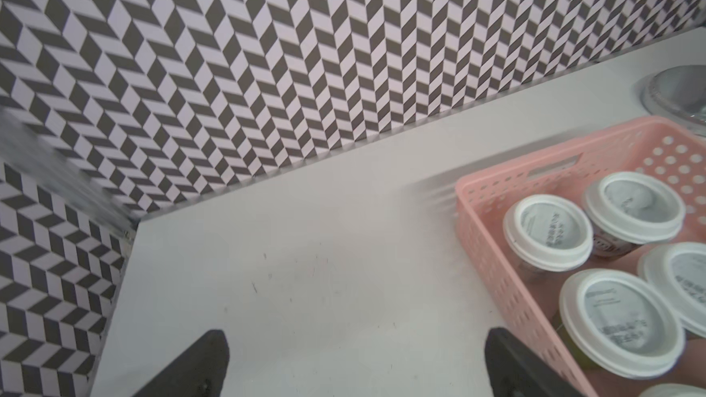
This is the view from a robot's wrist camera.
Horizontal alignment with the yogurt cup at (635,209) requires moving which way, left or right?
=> right
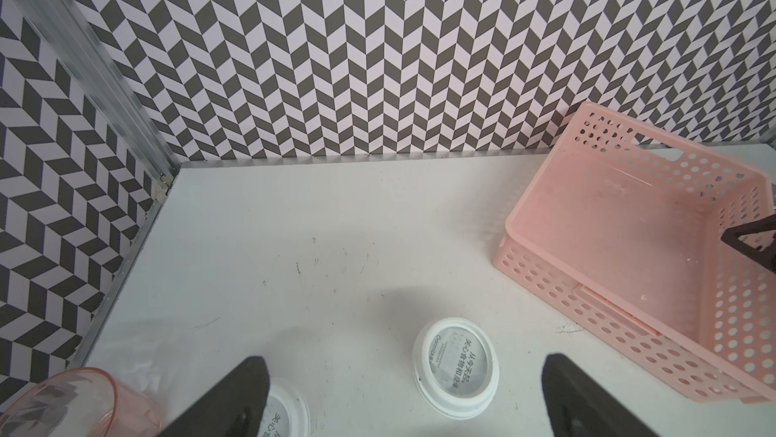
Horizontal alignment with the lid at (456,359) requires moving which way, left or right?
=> right
